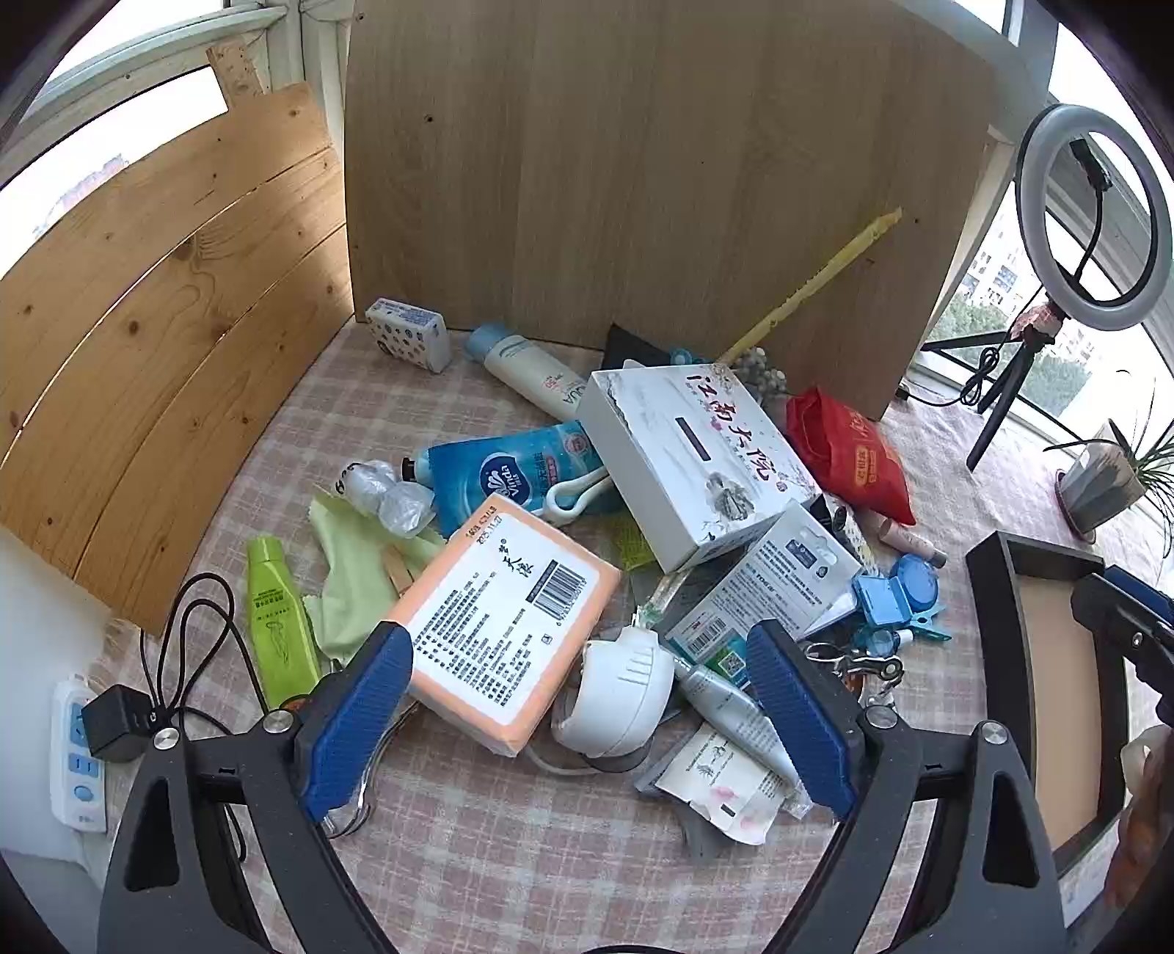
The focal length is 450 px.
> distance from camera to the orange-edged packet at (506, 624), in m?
0.199 meters
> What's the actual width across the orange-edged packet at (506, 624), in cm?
8.2 centimeters
